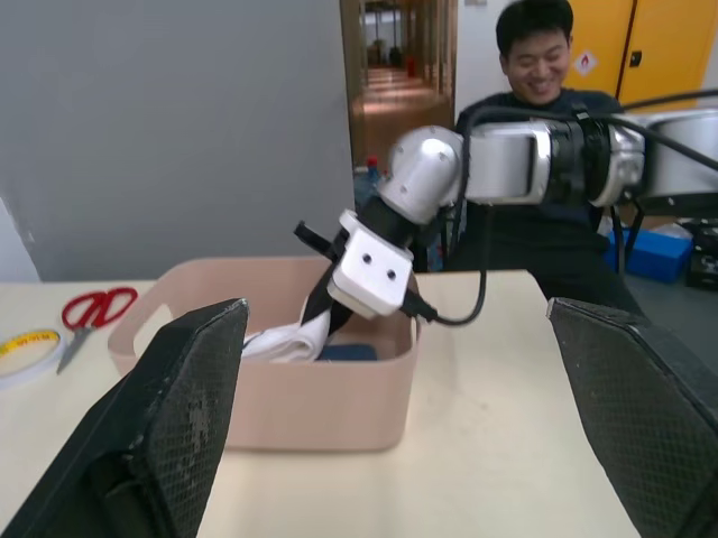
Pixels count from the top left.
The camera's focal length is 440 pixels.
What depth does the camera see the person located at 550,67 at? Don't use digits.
Nine hundred thirty-one millimetres

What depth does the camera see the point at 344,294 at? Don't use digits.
Two hundred ninety-one millimetres

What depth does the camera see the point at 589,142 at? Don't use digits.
Three hundred ten millimetres

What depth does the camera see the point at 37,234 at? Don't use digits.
Seven hundred eighty-five millimetres

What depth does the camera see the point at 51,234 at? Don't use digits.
Seven hundred eighty-three millimetres

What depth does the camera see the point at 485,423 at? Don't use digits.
Three hundred seventy-three millimetres

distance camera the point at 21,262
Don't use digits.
Eight hundred seven millimetres

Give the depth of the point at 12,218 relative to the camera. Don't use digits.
Seven hundred seventy-five millimetres

